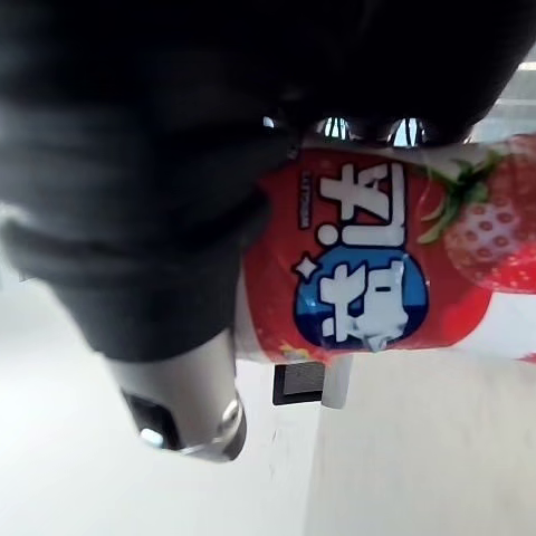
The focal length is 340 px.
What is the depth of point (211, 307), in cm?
6.7
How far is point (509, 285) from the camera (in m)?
0.08
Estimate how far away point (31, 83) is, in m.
0.04
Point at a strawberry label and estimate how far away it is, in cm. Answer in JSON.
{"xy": [449, 246], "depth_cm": 7.9}
